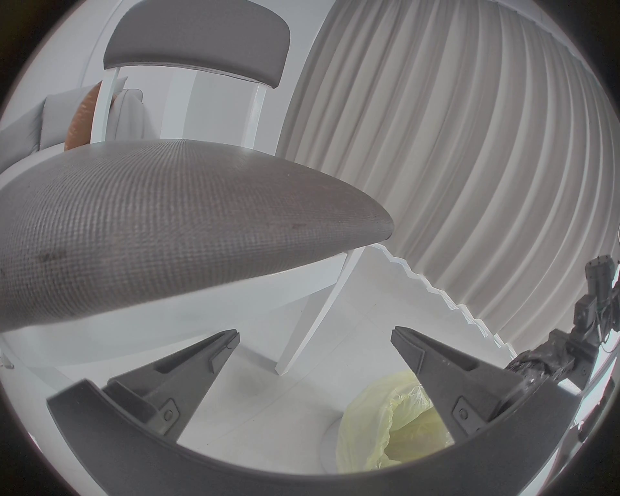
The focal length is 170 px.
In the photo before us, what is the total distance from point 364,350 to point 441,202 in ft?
3.484

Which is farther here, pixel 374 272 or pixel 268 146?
pixel 268 146

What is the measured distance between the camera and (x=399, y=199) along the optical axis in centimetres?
111.2

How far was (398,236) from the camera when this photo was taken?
117.8 centimetres

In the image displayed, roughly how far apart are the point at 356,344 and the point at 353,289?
290mm

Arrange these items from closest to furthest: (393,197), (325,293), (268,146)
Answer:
1. (325,293)
2. (393,197)
3. (268,146)

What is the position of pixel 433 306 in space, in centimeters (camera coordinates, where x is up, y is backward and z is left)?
(-35.9, -87.3, -78.2)

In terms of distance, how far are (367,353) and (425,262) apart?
872mm

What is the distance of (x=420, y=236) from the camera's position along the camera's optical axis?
108.6 cm

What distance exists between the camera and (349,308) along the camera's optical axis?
2.171 ft

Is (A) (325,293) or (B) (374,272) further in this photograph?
(B) (374,272)

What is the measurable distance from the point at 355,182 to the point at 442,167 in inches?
27.83

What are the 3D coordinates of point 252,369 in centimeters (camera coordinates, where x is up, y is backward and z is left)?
(-31.1, -36.1, 15.0)

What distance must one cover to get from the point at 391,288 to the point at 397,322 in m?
0.249

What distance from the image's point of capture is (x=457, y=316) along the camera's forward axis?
2.819 feet

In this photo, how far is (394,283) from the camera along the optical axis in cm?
94.4

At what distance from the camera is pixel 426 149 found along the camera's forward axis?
911 mm

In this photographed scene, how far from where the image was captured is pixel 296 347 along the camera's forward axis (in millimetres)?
288

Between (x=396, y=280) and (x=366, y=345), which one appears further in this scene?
(x=396, y=280)

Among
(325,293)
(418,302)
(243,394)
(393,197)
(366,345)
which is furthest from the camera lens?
(393,197)

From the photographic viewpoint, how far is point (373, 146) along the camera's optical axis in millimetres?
1164

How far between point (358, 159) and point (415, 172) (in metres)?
0.489

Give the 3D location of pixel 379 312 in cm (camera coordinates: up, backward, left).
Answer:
(-28.5, -69.6, -31.7)
